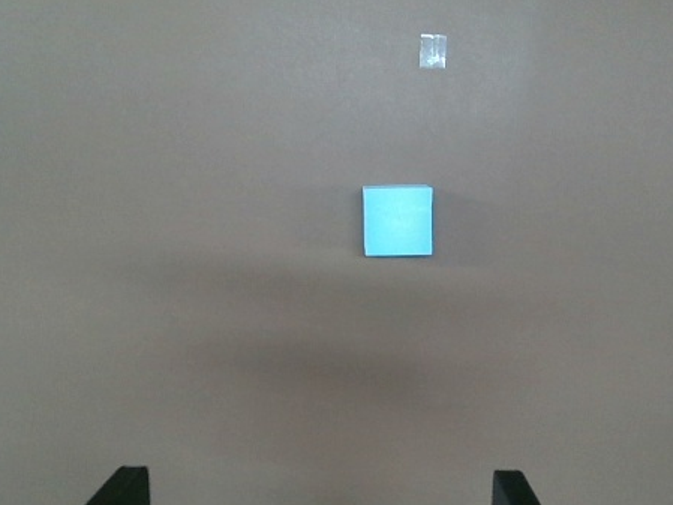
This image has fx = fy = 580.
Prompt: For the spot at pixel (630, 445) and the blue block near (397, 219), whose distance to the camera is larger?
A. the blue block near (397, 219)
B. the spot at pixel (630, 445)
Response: B. the spot at pixel (630, 445)

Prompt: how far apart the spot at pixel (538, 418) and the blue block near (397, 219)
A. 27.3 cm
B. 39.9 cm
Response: A. 27.3 cm

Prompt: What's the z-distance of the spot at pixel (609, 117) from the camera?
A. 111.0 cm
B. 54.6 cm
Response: B. 54.6 cm

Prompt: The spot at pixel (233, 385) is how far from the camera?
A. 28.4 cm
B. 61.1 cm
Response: B. 61.1 cm

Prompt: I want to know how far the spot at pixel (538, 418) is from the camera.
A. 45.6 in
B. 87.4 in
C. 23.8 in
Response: C. 23.8 in

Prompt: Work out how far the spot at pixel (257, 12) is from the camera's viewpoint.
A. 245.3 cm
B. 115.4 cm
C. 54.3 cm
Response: C. 54.3 cm

